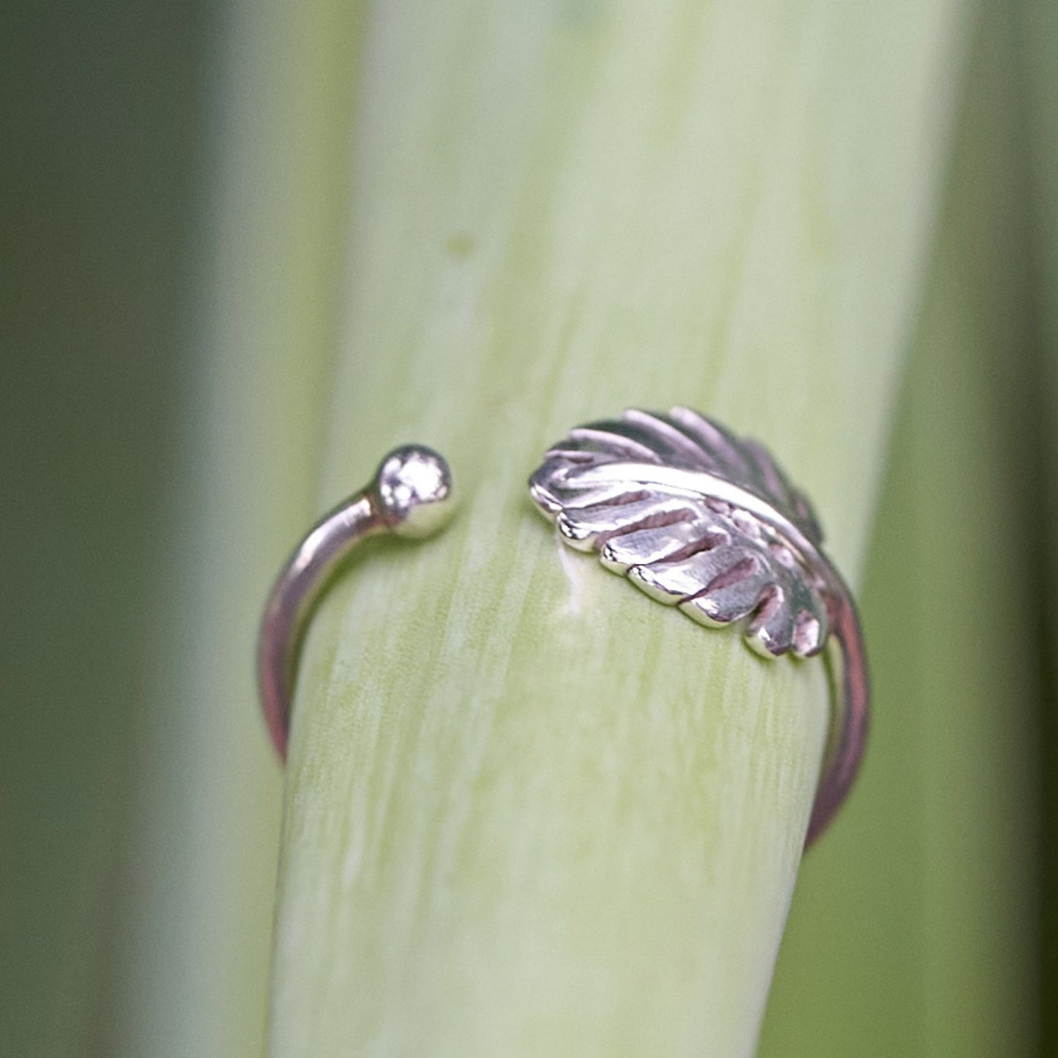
Please report the distance between the lens and the silver ball end.
Answer: 0.064 m
Report the point-to-point distance between the open cuff ring at (642,534) and the silver ball end at (415,491).
Answer: 0.008 m
What is the distance between the camera and the point at (411,217)?
Answer: 0.074 m
How far away from the viewer does the open cuff ring at (642,534) sit?
Answer: 0.065 m
What's the distance from my viewpoint to the point at (406,763)?
Answer: 0.061 m
Find the distance between the point at (772,906) and the point at (539,851).
Answer: 0.008 m
Report the depth value at the point at (539,851).
Answer: 0.059 m
